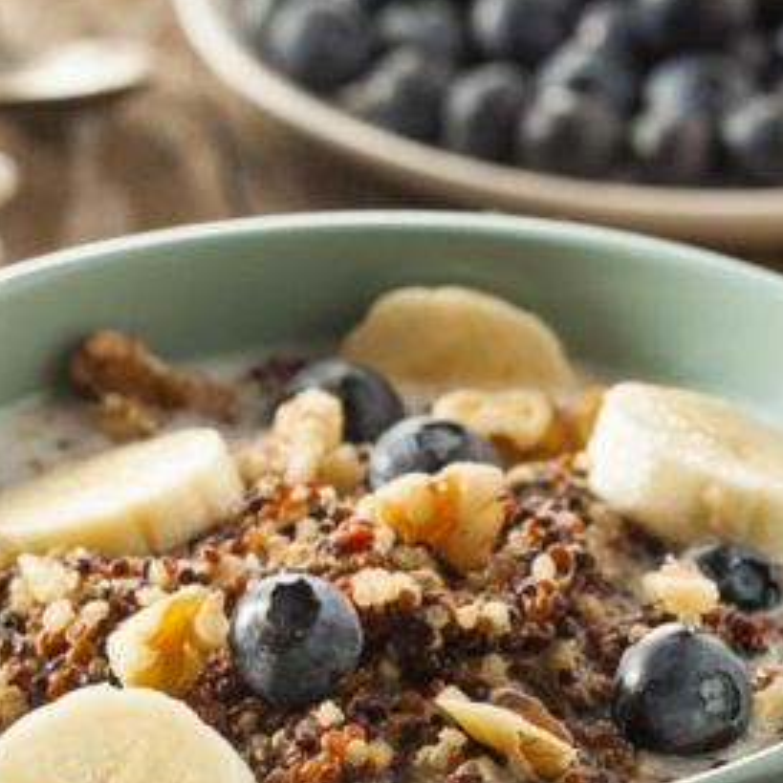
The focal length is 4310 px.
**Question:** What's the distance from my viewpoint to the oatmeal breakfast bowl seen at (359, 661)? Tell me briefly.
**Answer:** About 0.479 m.

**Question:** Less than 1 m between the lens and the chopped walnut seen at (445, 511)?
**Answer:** yes

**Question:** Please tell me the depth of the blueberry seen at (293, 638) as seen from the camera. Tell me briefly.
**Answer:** Estimated at 0.469 m.

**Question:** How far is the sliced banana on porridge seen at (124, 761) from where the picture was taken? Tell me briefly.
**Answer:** The camera is 0.456 m from the sliced banana on porridge seen at (124, 761).

